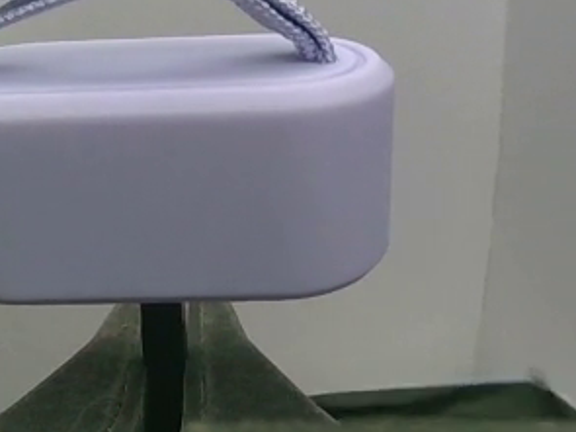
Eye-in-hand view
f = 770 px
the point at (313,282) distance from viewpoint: 8.9 centimeters
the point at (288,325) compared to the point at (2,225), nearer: the point at (2,225)
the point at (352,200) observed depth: 8.7 centimeters
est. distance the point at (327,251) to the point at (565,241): 76.4 centimeters
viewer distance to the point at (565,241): 80.1 centimeters
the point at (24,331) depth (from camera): 75.3 centimeters
